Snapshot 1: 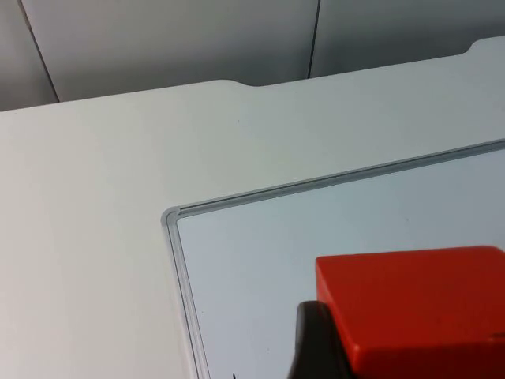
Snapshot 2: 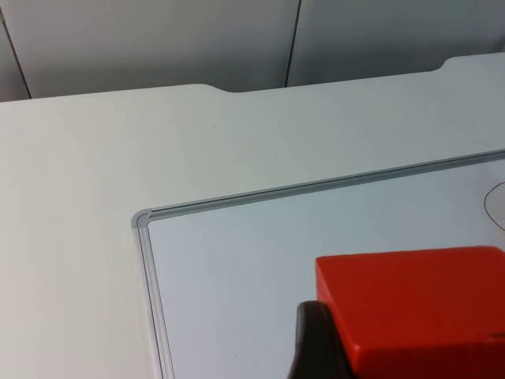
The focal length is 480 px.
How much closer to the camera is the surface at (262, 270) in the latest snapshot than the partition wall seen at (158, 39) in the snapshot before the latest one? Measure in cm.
17.9 cm
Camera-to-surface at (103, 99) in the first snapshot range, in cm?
Approximately 68.1 cm
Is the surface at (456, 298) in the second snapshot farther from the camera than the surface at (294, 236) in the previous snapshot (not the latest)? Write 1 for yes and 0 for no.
0
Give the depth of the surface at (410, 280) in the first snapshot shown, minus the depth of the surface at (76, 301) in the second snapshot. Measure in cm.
-36.0 cm
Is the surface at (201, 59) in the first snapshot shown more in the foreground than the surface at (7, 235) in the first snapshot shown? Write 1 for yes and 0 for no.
0
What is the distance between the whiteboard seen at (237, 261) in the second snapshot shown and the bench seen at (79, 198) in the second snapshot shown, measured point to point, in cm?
Approximately 19.9 cm
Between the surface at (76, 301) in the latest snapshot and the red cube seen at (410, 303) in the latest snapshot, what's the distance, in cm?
Approximately 43.3 cm
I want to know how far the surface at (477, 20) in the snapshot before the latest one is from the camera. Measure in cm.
Approximately 80.1 cm
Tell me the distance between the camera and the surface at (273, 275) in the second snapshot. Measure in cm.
Approximately 51.2 cm
